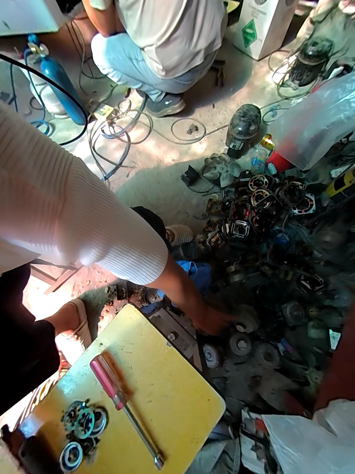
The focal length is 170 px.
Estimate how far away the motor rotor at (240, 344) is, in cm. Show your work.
Edges: (240, 332), (240, 356)
True size ≈ 8.9 cm
Size in pixels = 356 − 332 = 24 px
Distance = focal length × true size / size in pixels = 170 × 8.9 / 24 = 63.0 cm
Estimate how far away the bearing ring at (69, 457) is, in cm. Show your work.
Edges: (71, 441), (71, 472)
True size ≈ 4.7 cm
Size in pixels = 472 − 441 = 31 px
Distance = focal length × true size / size in pixels = 170 × 4.7 / 31 = 25.8 cm
